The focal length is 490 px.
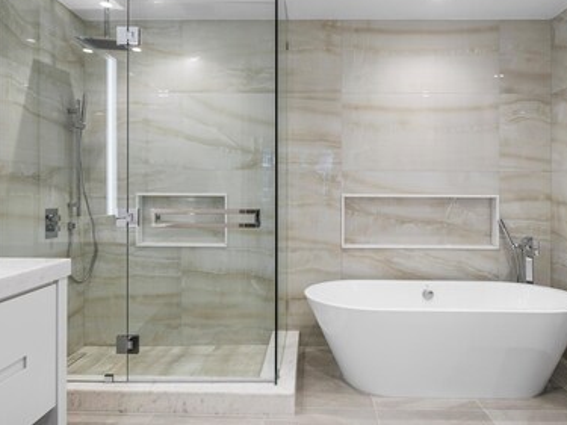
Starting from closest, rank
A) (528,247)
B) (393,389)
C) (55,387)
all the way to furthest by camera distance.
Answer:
(55,387) → (393,389) → (528,247)

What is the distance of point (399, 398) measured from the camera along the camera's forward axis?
8.57 feet

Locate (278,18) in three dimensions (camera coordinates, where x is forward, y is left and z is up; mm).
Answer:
(2679, 16, 1064)

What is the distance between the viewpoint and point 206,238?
295 centimetres

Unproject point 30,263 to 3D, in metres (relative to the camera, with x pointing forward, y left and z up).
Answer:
(2.11, 1.00, -0.20)

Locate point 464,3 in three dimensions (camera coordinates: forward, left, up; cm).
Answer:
(301, -118, 136)

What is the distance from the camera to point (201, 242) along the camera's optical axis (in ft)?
9.69

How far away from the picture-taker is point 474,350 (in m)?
2.47

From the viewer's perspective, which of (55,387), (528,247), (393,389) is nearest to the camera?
(55,387)

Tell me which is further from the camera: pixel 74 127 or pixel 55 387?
pixel 74 127

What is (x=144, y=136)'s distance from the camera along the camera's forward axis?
2906 millimetres

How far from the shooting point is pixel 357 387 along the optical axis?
2.72 meters

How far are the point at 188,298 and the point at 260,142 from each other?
1023 mm

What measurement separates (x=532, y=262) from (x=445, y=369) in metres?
1.19

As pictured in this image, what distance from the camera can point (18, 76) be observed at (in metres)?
2.88

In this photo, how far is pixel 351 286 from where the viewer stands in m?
3.31

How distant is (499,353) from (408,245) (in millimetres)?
1102

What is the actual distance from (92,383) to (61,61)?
1.78m

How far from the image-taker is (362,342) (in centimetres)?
259

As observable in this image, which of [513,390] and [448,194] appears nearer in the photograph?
[513,390]

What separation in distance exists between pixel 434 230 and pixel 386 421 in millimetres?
1499

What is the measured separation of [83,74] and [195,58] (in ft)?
2.06

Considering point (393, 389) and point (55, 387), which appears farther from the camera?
point (393, 389)
